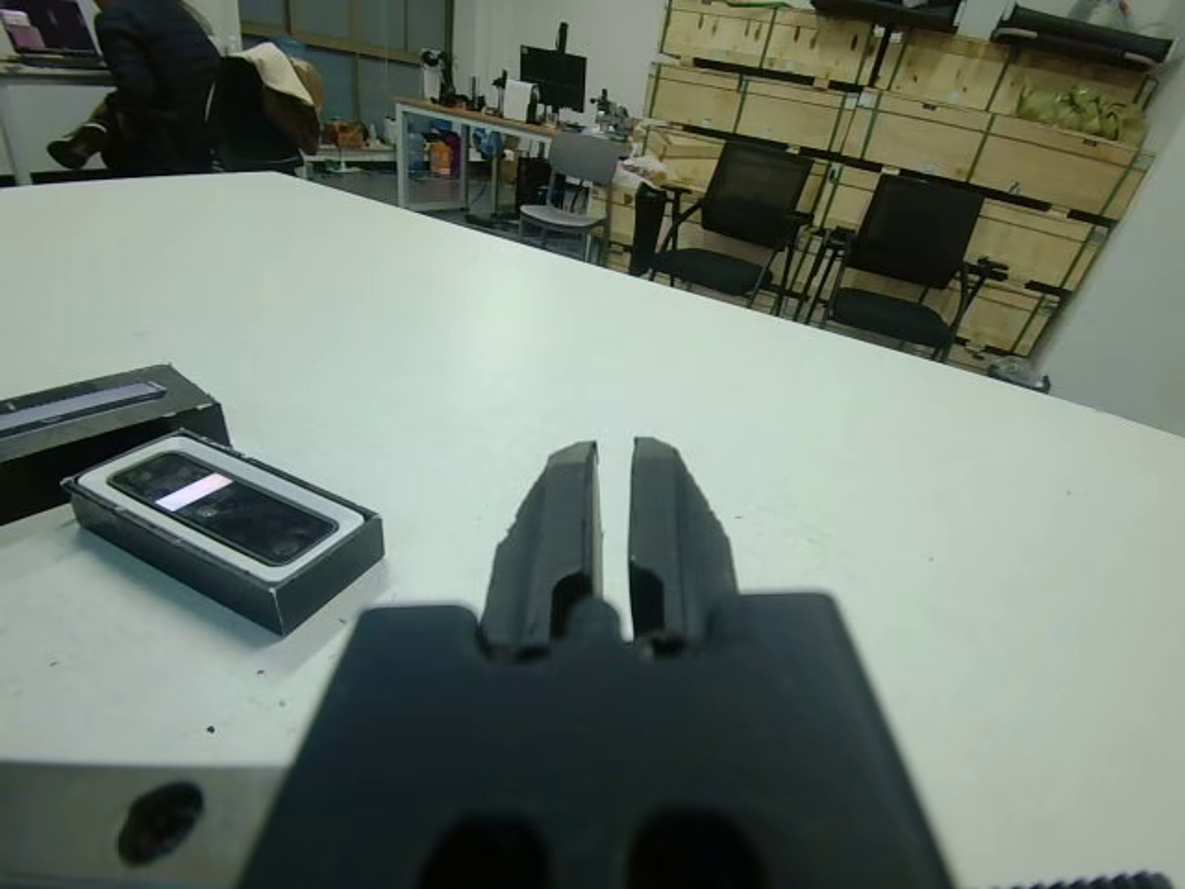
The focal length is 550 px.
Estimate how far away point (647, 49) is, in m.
3.21
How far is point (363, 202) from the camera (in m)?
0.76
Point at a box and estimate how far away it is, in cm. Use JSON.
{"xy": [278, 602], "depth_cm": 17.4}
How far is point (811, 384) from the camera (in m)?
0.47
